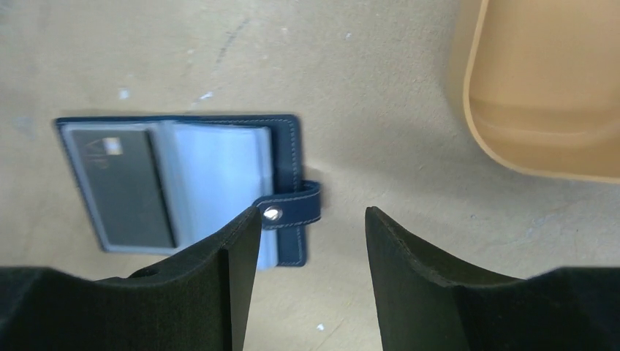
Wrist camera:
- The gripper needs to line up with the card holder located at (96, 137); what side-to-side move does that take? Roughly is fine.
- Left: 13 cm
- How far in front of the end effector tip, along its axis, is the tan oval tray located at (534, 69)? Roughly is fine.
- 5 cm
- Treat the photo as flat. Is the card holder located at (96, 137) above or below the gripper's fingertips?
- Above
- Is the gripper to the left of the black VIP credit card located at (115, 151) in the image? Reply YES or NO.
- NO
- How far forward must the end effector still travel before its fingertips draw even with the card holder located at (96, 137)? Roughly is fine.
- 6 cm
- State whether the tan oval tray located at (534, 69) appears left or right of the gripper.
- Right
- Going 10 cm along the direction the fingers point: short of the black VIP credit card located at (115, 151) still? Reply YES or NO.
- NO
